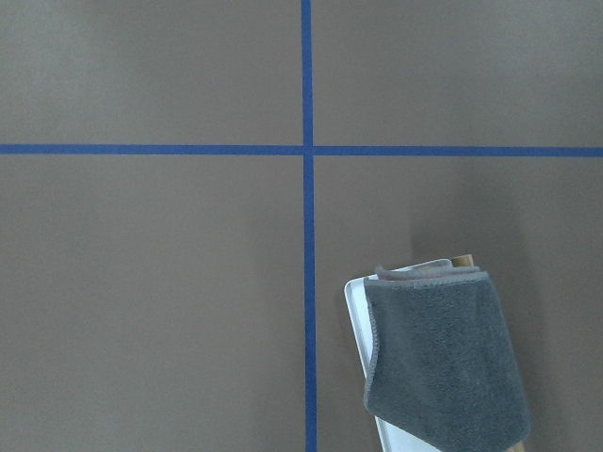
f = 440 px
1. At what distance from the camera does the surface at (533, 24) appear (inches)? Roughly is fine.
Estimated at 17 inches.
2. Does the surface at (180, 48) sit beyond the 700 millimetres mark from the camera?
no
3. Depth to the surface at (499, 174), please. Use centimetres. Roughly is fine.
Estimated at 42 centimetres.
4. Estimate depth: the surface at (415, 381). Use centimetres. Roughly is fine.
Its depth is about 35 centimetres.
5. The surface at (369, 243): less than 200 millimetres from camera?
no
